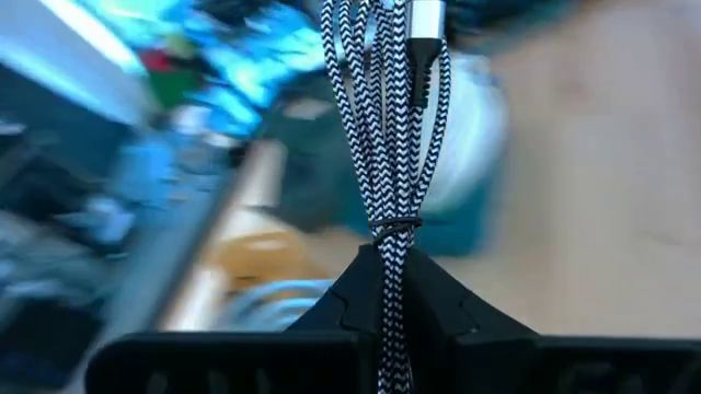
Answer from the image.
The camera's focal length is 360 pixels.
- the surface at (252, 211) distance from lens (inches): 22
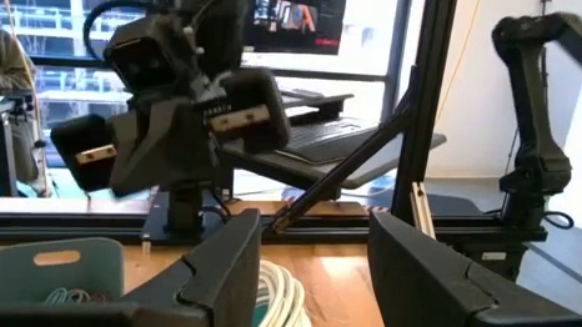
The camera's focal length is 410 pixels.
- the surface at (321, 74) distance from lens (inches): 133
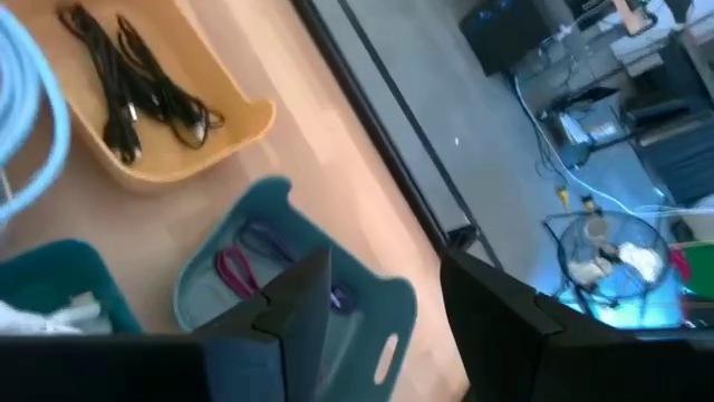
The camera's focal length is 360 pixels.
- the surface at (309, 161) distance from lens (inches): 17
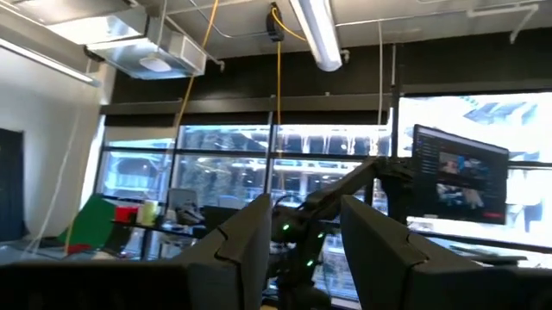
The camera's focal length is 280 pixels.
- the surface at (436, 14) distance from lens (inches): 108
